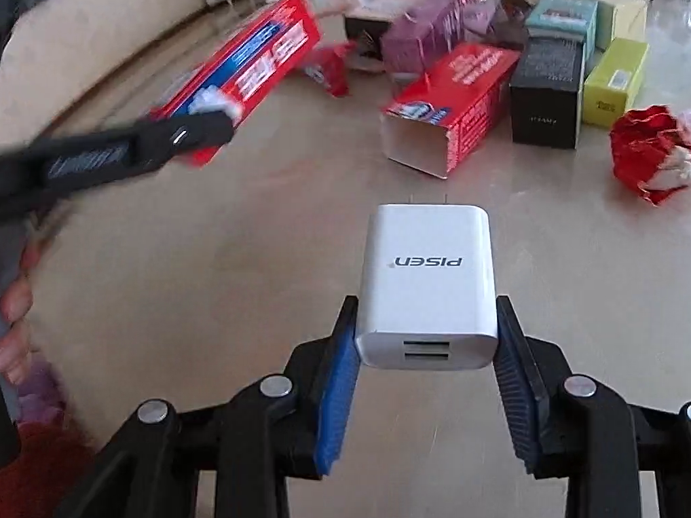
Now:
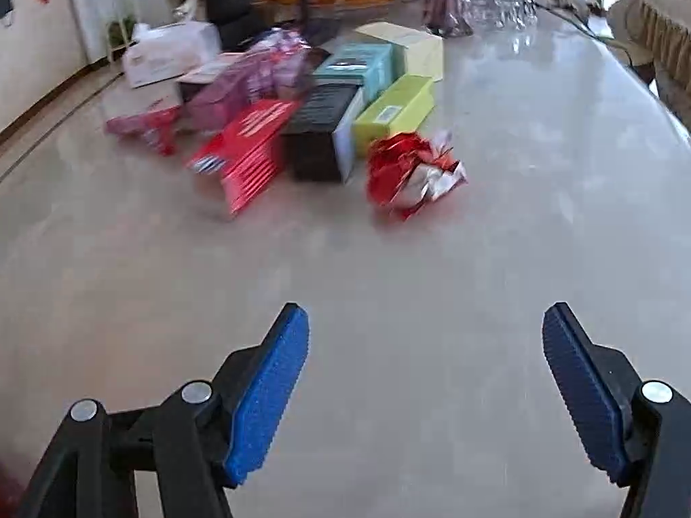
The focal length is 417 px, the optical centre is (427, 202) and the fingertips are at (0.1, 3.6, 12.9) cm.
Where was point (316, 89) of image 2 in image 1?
[532, 40]
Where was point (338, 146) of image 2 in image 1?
[577, 109]
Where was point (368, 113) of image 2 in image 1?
[598, 75]
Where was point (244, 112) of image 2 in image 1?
[447, 56]
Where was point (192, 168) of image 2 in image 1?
[400, 114]
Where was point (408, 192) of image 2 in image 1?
[665, 174]
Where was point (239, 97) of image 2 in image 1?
[437, 38]
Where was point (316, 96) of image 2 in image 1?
[537, 48]
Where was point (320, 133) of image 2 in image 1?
[562, 91]
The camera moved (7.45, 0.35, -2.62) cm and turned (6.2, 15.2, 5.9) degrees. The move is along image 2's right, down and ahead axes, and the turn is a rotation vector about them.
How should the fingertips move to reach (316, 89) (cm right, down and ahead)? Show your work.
Match in image 1: (532, 40)
Lens distortion: too large to triangulate
Depth ≈ 30.2 cm
Right of the camera ≈ -8.4 cm
Down from the camera ≈ -8.6 cm
From the fingertips = (right, down, depth) - fingertips = (-8.4, -8.6, 30.2) - (0.1, 3.6, 12.9) = (-8.5, -12.2, 17.3) cm
If I closed now, would that point be between the fingertips? no
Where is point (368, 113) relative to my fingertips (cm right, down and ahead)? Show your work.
Match in image 1: (598, 75)
Lens distortion: too large to triangulate
Depth ≈ 28.9 cm
Right of the camera = (x - centre x) · depth / focal length = (368 - 427) · 28.9 / 417 = -4.1 cm
Down from the camera = (y - centre y) · depth / focal length = (113 - 202) · 28.9 / 417 = -6.2 cm
From the fingertips = (right, down, depth) - fingertips = (-4.1, -6.2, 28.9) - (0.1, 3.6, 12.9) = (-4.2, -9.8, 16.0) cm
If I closed now, would that point be between the fingertips? no
